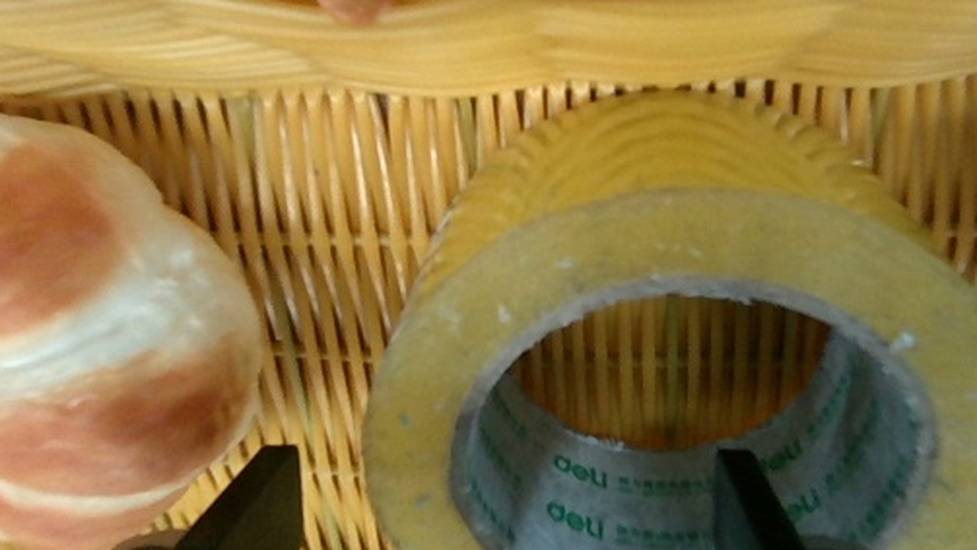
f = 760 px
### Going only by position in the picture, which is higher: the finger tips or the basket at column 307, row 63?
The basket at column 307, row 63

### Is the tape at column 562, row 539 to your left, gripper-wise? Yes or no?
No

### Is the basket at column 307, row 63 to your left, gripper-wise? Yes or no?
Yes

